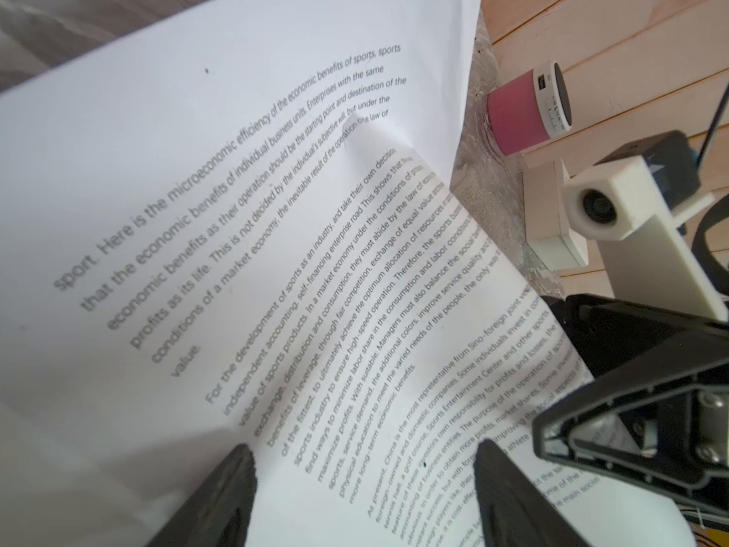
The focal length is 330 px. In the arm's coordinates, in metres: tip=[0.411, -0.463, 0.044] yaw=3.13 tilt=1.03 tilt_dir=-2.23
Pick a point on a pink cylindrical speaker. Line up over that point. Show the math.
Pink cylindrical speaker: at (525, 112)
Where the gripper would land: (305, 449)
Gap right in the image ≈ 0.203 m
Gap up in the image ≈ 0.236 m
Image right, in the arm's axes = (cos(yaw), sin(yaw)) = (cos(3.13), sin(3.13)) = (-1.000, 0.012)
Image up, in the arm's axes = (-sin(yaw), cos(yaw)) = (-0.012, -1.000)
Move = gap right · image right + gap up · image up = 0.203 · (-1.000, 0.012) + 0.236 · (-0.012, -1.000) = (-0.206, -0.234) m
Target = tip + move = (0.411, -0.463) + (-0.206, -0.234) = (0.205, -0.697) m
Length of the move = √((-0.206)² + (-0.234)²) = 0.312 m
Lined up before moving (within 0.02 m)? 0.312 ≥ 0.02, so no
